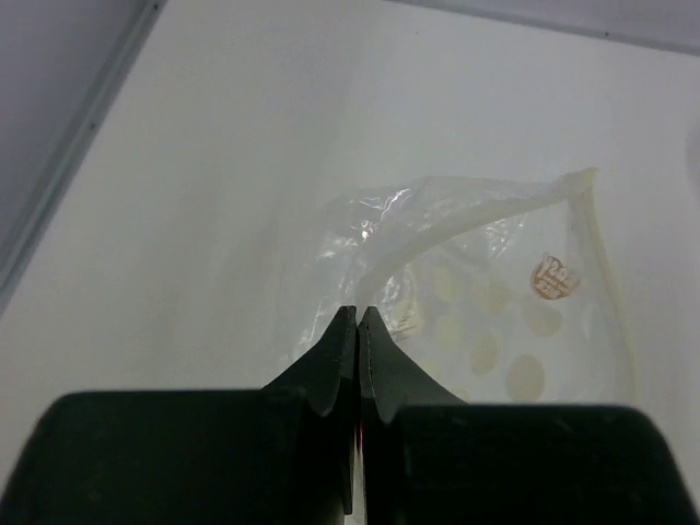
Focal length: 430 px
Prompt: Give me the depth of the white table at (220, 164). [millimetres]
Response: 468 millimeters

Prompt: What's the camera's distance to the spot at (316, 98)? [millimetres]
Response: 496 millimeters

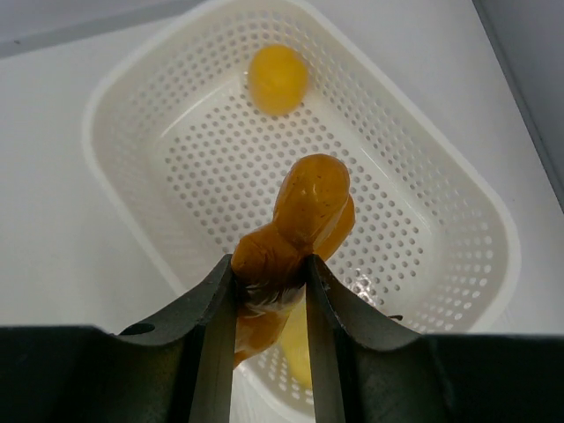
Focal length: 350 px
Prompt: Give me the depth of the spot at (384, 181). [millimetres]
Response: 354 millimeters

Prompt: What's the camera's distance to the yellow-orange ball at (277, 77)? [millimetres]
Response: 318 millimeters

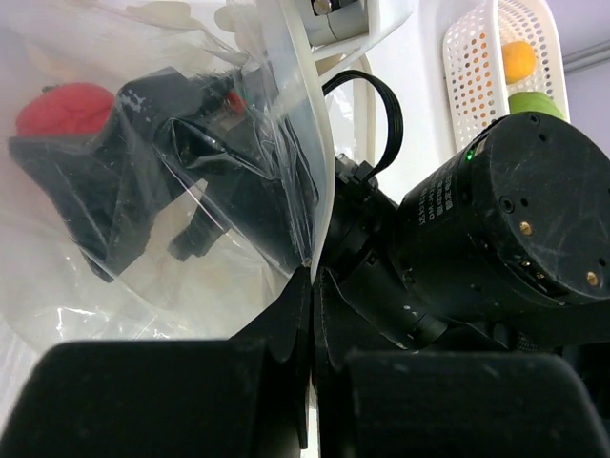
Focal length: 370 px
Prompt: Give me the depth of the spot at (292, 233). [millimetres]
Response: 154 millimeters

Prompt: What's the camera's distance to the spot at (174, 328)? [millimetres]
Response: 277 millimeters

